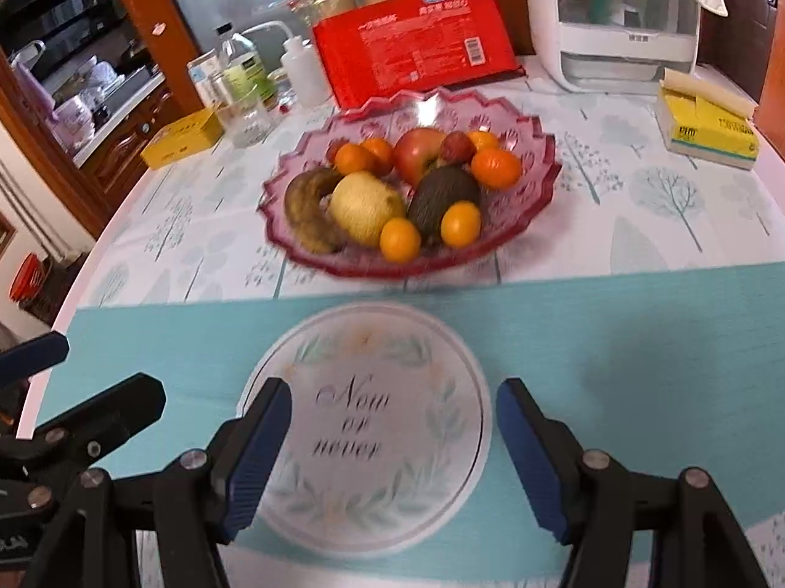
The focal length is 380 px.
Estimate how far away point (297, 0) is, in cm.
43.0
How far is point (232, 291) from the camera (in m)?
0.372
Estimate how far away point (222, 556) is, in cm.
21.3
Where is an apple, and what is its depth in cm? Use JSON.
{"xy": [417, 151], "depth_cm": 34.6}
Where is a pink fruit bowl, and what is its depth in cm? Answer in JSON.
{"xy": [383, 120], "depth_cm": 41.0}
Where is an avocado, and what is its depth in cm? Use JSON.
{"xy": [441, 187], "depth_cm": 30.7}
